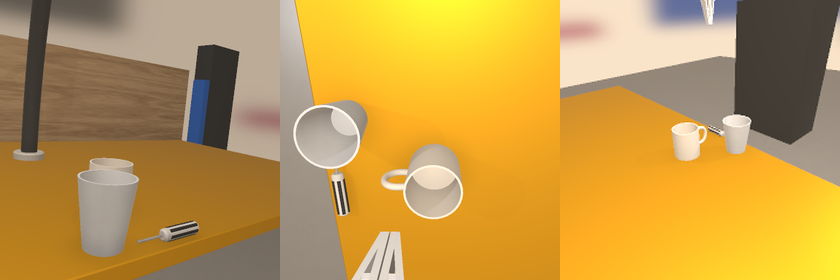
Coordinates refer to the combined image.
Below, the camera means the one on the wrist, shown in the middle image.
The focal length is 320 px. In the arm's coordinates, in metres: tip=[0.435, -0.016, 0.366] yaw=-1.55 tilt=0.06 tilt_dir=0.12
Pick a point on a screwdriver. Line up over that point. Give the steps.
Screwdriver: pixel (340, 193)
Going straight down, the gripper lands at: (426, 95)
Offset right in the picture ≈ -0.136 m
Offset up in the picture ≈ -0.153 m
Picture right, in the arm's axes = (cos(yaw), sin(yaw)) = (cos(-1.55), sin(-1.55)) = (0.021, -1.000)
Picture up, in the arm's axes = (-sin(yaw), cos(yaw)) = (1.000, 0.021)
Move = offset right × picture right + offset up × picture up = -0.136 × (0.021, -1.000) + (-0.153) × (1.000, 0.021) = (-0.156, 0.133) m
New position = tip + move = (0.435, -0.016) + (-0.156, 0.133) = (0.279, 0.117) m
Length of the move = √((-0.156)² + 0.133²) = 0.205 m
Lined up already (within 0.02 m)? 0.205 ≥ 0.02, so no
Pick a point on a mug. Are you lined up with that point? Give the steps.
Mug: pixel (430, 183)
Going straight down, the gripper lands at: (426, 95)
Offset right in the picture ≈ 0.006 m
Offset up in the picture ≈ -0.142 m
Picture right, in the arm's axes = (cos(yaw), sin(yaw)) = (cos(-1.55), sin(-1.55)) = (0.021, -1.000)
Picture up, in the arm's axes = (-sin(yaw), cos(yaw)) = (1.000, 0.021)
Move = offset right × picture right + offset up × picture up = 0.006 × (0.021, -1.000) + (-0.142) × (1.000, 0.021) = (-0.142, -0.009) m
New position = tip + move = (0.435, -0.016) + (-0.142, -0.009) = (0.293, -0.025) m
Length of the move = √((-0.142)² + (-0.009)²) = 0.142 m
Lined up (within 0.02 m)? 0.142 ≥ 0.02, so no
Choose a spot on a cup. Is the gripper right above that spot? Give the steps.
Cup: pixel (330, 133)
Going straight down, the gripper lands at: (426, 95)
Offset right in the picture ≈ -0.142 m
Offset up in the picture ≈ -0.053 m
Picture right, in the arm's axes = (cos(yaw), sin(yaw)) = (cos(-1.55), sin(-1.55)) = (0.021, -1.000)
Picture up, in the arm's axes = (-sin(yaw), cos(yaw)) = (1.000, 0.021)
Move = offset right × picture right + offset up × picture up = -0.142 × (0.021, -1.000) + (-0.053) × (1.000, 0.021) = (-0.056, 0.141) m
New position = tip + move = (0.435, -0.016) + (-0.056, 0.141) = (0.379, 0.125) m
Length of the move = √((-0.056)² + 0.141²) = 0.152 m
Lined up (within 0.02 m)? 0.152 ≥ 0.02, so no
